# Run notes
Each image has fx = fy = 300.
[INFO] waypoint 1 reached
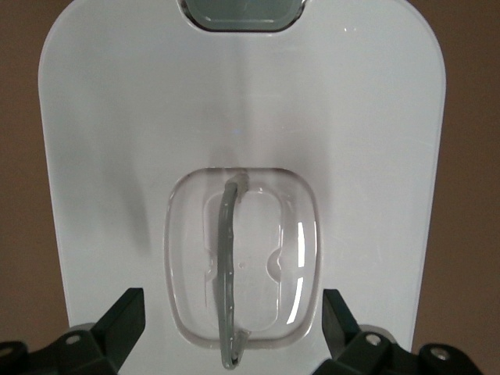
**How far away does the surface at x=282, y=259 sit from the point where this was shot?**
Its depth is about 0.191 metres.

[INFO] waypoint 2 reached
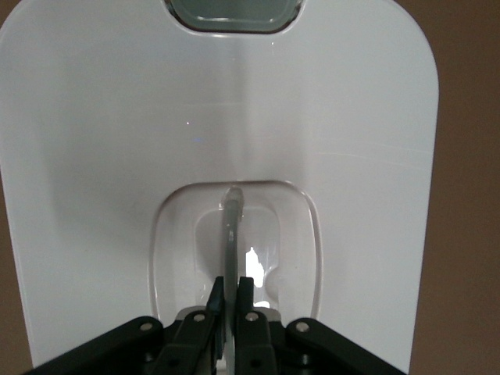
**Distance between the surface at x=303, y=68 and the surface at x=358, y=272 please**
Somewhere around 0.143 metres.

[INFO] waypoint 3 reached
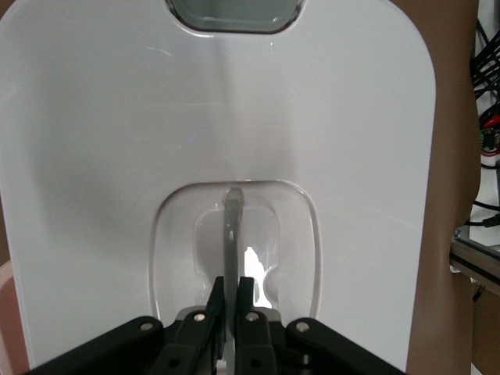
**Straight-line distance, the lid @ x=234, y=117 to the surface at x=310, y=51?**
My estimate is 0.050 metres.

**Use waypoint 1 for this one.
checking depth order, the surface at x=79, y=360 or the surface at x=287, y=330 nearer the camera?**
The surface at x=79, y=360 is nearer.

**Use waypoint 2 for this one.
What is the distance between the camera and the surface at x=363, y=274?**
0.214 metres.

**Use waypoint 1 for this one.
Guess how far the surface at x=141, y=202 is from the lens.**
It's 0.185 metres away.

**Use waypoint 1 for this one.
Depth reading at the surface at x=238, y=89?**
Estimated at 0.169 metres.

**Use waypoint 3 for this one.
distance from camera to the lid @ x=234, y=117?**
It's roughly 0.156 metres from the lens.

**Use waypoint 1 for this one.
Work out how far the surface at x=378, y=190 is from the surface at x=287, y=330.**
Straight line: 0.111 metres.

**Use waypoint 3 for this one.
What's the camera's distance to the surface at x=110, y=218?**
Its depth is about 0.161 metres.

